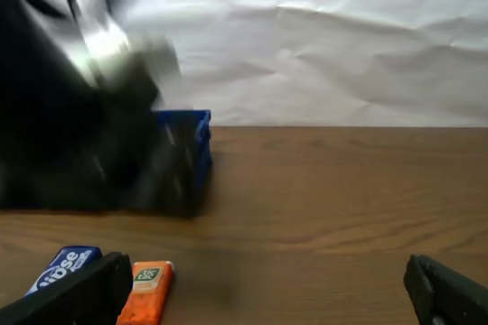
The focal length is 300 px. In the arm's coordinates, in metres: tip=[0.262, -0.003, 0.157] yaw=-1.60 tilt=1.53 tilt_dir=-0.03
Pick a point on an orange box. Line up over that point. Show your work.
Orange box: at (143, 308)
Spot straight below the gripper: below the image
Offset right in the image ≈ -0.108 m
Offset up in the image ≈ 0.076 m
Image right, in the arm's axes = (cos(yaw), sin(yaw)) = (cos(-1.60), sin(-1.60)) = (-0.029, -1.000)
Image up, in the arm's axes = (-sin(yaw), cos(yaw)) = (1.000, -0.029)
Move = offset right × image right + offset up × image up = -0.108 × (-0.029, -1.000) + 0.076 × (1.000, -0.029) = (0.079, 0.106) m
New position = tip + move = (0.262, -0.003) + (0.079, 0.106) = (0.341, 0.103) m
Distance to move = √(0.079² + 0.106²) = 0.132 m
Lined up before moving (within 0.02 m)? 0.132 ≥ 0.02, so no
